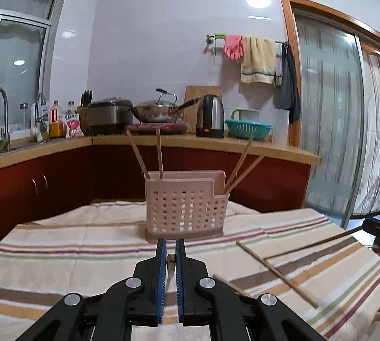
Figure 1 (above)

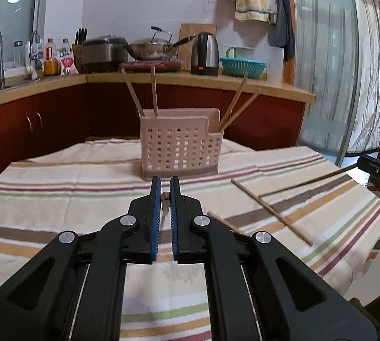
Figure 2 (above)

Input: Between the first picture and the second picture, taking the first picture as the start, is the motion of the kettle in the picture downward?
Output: no
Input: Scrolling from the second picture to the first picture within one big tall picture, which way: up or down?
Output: up
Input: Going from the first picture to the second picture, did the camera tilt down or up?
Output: down
